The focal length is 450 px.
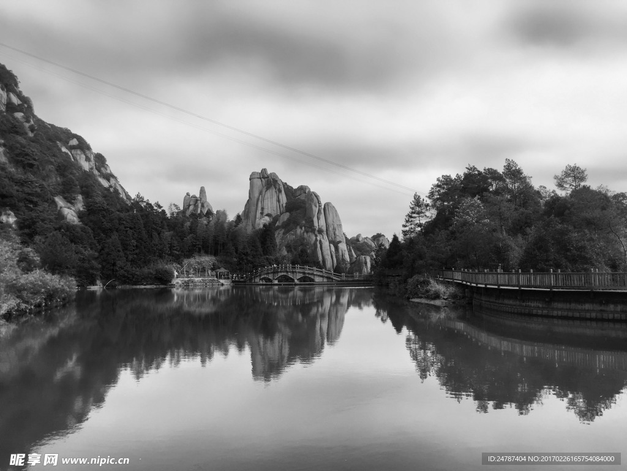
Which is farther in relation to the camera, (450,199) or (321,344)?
(450,199)

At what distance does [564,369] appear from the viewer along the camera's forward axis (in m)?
12.6

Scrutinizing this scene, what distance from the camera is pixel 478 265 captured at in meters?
33.5

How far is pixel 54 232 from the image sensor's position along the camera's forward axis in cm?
5072

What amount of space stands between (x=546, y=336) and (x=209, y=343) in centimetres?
1310

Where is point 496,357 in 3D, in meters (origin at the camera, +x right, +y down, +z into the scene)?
(5.70, 3.81, 14.18)

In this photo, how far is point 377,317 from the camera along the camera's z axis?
26.6 meters

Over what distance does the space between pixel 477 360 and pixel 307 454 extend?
335 inches

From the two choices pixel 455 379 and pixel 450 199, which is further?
pixel 450 199

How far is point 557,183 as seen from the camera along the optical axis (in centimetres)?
2889

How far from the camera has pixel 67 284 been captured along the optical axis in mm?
32250

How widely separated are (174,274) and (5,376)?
5868 centimetres

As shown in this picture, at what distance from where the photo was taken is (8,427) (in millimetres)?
8219

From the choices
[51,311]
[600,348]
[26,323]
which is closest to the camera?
[600,348]

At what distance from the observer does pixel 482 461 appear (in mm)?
6883

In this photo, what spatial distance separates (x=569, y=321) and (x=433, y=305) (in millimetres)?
11006

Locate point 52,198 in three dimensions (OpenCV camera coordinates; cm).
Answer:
(-3635, -517, 6347)

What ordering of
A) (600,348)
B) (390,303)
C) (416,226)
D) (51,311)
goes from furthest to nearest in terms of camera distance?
1. (416,226)
2. (390,303)
3. (51,311)
4. (600,348)

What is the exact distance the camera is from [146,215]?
77500 mm

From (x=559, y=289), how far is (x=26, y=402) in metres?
21.3

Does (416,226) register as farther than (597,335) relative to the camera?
Yes

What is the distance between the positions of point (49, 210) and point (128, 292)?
742 inches

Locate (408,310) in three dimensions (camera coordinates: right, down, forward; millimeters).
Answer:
(6207, 4850, 29656)
